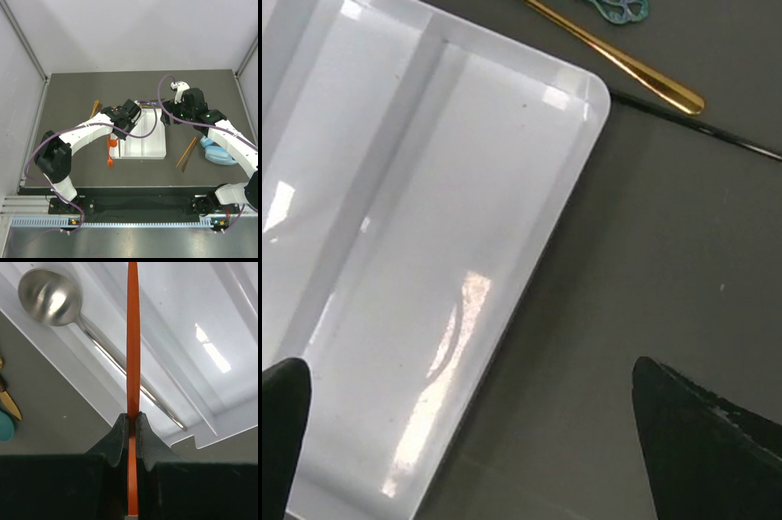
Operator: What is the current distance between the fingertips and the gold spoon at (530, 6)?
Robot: 9.8 inches
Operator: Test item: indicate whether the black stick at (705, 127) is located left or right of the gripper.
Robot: right
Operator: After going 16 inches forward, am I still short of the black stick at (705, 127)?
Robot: no
